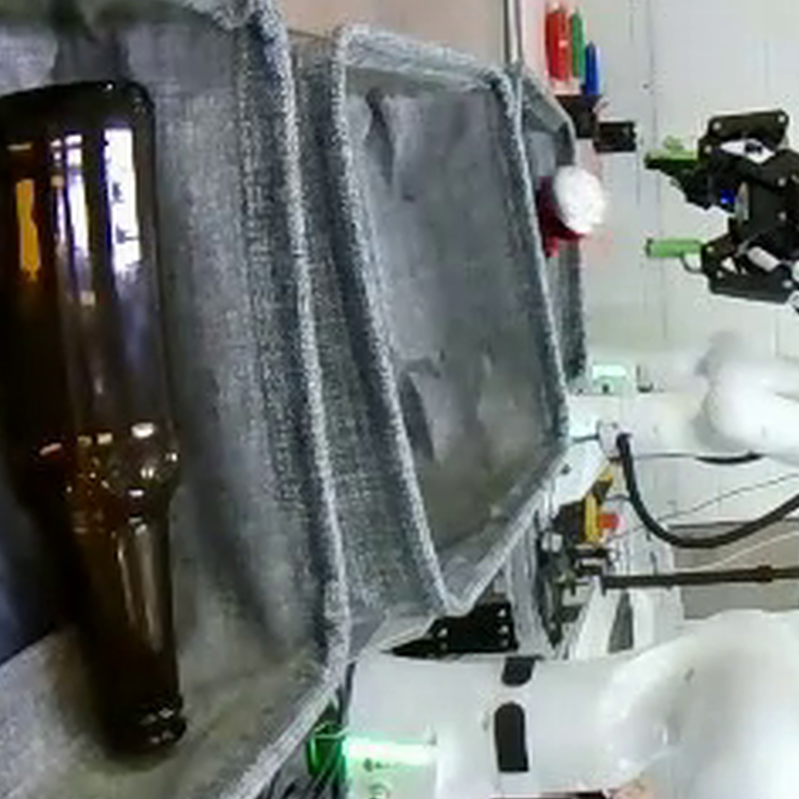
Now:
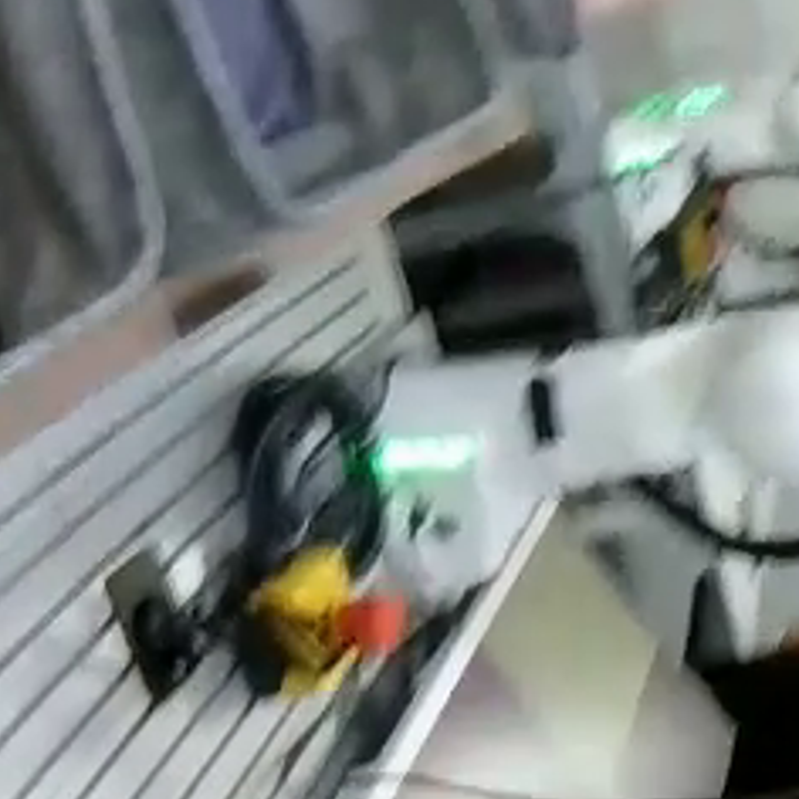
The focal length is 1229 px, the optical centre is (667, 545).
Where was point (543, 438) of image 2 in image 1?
[511, 763]
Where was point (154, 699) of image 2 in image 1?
out of view
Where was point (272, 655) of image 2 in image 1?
out of view
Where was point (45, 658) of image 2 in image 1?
out of view
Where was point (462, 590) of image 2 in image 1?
out of view
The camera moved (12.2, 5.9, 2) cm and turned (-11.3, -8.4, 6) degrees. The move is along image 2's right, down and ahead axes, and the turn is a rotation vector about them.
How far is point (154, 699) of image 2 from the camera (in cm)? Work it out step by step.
In image 1: out of view, so can't triangulate
Estimated depth ≈ 67.3 cm
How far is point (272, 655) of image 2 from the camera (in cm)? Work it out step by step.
In image 1: out of view, so can't triangulate
Estimated depth ≈ 76.9 cm
